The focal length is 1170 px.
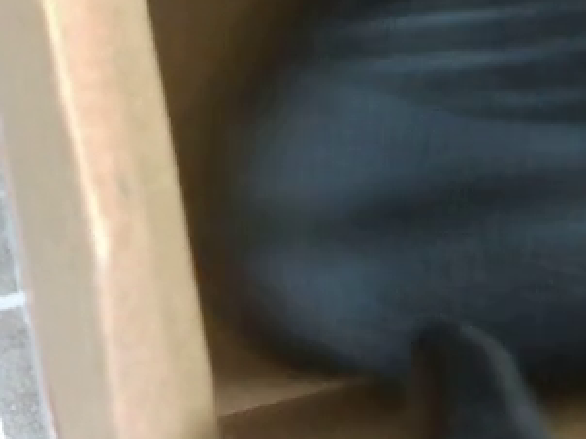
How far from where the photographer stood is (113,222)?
0.096 metres

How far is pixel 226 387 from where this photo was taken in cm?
22.6

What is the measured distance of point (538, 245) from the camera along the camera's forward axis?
0.195 meters

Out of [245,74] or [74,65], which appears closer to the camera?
[74,65]

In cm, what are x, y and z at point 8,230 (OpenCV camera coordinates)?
(-5.3, 0.2, 21.8)

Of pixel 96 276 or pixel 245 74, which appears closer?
pixel 96 276

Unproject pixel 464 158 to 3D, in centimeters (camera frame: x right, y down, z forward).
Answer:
(2.8, -1.0, 19.4)

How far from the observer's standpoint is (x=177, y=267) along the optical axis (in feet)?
0.327

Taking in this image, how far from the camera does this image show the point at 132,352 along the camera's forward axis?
0.324 ft

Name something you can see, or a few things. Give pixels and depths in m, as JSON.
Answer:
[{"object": "box wall", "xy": [68, 119], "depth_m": 0.094}, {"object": "shoe", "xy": [544, 136], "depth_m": 0.197}]

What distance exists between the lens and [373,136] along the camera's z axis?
193mm

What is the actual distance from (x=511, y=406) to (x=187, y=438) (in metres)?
0.028

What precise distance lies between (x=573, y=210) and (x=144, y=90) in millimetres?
116

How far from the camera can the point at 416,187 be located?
19.3 centimetres

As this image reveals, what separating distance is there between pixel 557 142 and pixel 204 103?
0.066 metres

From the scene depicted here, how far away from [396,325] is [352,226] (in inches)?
0.72

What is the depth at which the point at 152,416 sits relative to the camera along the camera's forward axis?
10.1 centimetres
